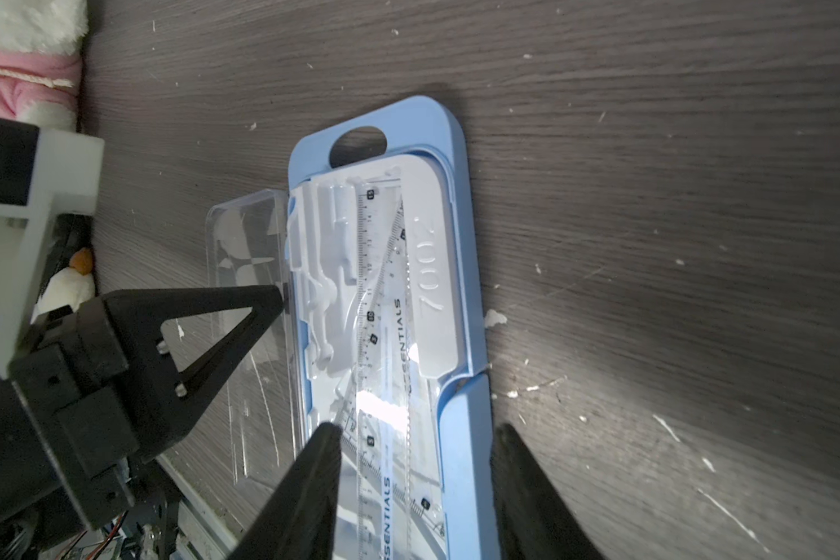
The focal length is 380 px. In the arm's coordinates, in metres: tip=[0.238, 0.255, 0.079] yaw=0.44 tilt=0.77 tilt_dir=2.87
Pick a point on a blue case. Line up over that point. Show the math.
Blue case: at (461, 232)
Spot straight below the gripper: (529, 364)
Offset right in the image ≈ -0.022 m
Offset up in the image ≈ 0.048 m
Image right, in the arm's axes = (cos(yaw), sin(yaw)) = (cos(0.44), sin(0.44)) = (0.905, 0.426)
Image up, in the arm's axes = (-sin(yaw), cos(yaw)) = (-0.426, 0.905)
Move = offset right × image right + offset up × image up = -0.022 × (0.905, 0.426) + 0.048 × (-0.426, 0.905) = (-0.040, 0.034) m
New position = tip + move = (0.238, 0.255) + (-0.040, 0.034) = (0.198, 0.289) m
Distance to move = √((-0.040)² + 0.034²) = 0.052 m
Lined up before the move (within 0.02 m)? 0.052 ≥ 0.02, so no
